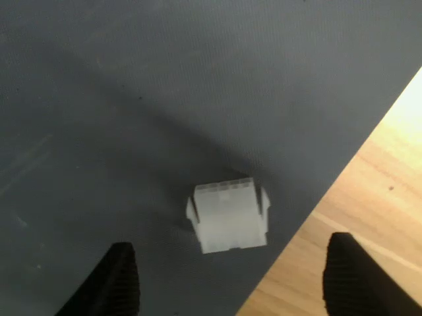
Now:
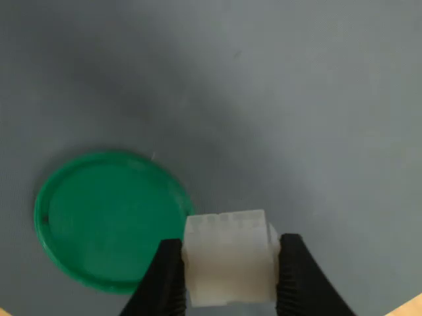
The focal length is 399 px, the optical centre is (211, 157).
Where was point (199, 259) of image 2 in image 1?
moved
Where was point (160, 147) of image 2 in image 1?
out of view
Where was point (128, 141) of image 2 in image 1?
out of view
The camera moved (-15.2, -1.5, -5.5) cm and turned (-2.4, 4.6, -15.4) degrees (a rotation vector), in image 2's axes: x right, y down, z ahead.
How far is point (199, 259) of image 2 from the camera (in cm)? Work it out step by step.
Match in image 1: it moved, so can't triangulate
Estimated depth ≈ 12.0 cm
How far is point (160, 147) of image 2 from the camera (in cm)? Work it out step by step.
Match in image 1: out of view, so can't triangulate
Estimated depth ≈ 21.0 cm
